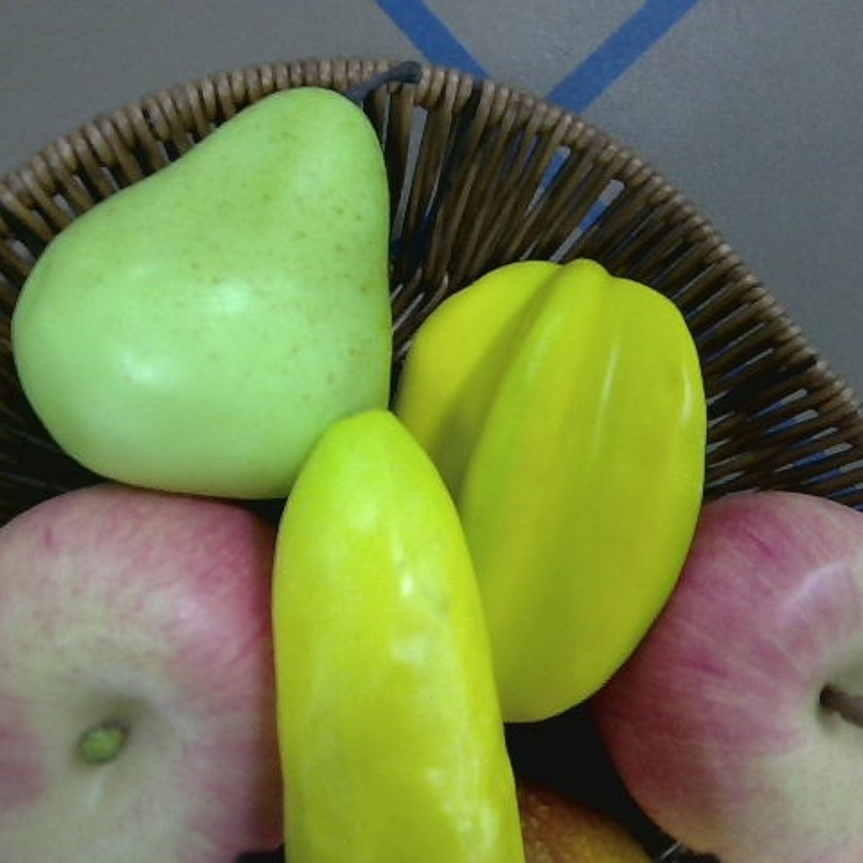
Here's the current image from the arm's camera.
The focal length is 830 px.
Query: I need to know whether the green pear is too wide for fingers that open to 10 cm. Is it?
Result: No.
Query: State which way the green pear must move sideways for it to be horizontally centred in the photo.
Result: right
